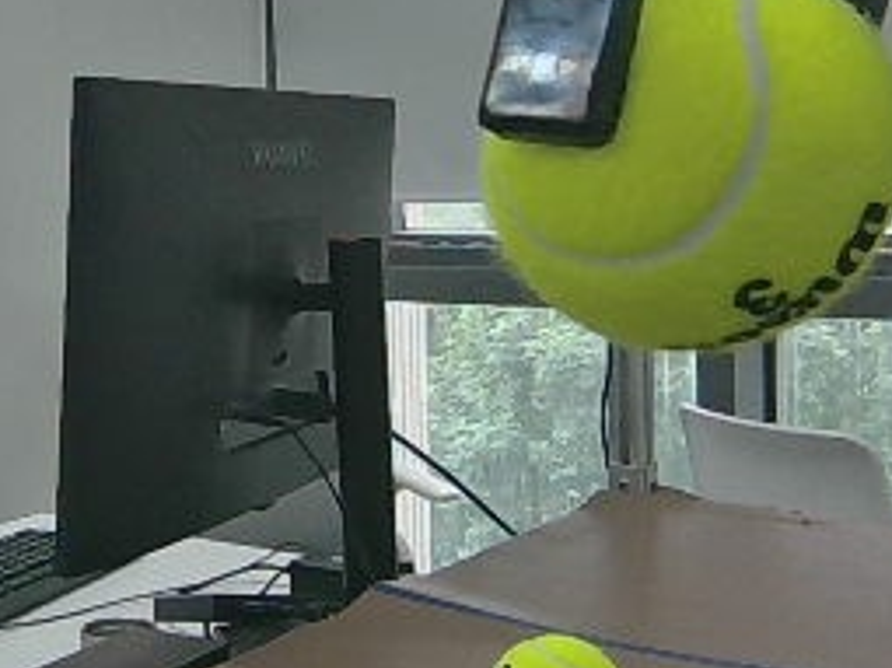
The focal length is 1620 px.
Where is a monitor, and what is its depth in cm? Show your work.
Position in the image: (229, 204)
Edge pixels: (225, 521), (242, 88)
Span in pixels = sqrt((242 - 225)^2 + (521 - 88)^2) = 433 px
True span ≈ 31.7 cm
Depth = focal length * true span / span in pixels = 1620 * 31.7 / 433 = 118.6 cm
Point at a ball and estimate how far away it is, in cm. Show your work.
Position in the image: (743, 194)
Edge pixels: (569, 314), (860, 11)
Span in pixels = sqrt((860 - 569)^2 + (314 - 11)^2) = 420 px
True span ≈ 6.7 cm
Depth = focal length * true span / span in pixels = 1620 * 6.7 / 420 = 25.8 cm
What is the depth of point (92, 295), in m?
1.021
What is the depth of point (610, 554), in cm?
117.7
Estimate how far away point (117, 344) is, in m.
1.048
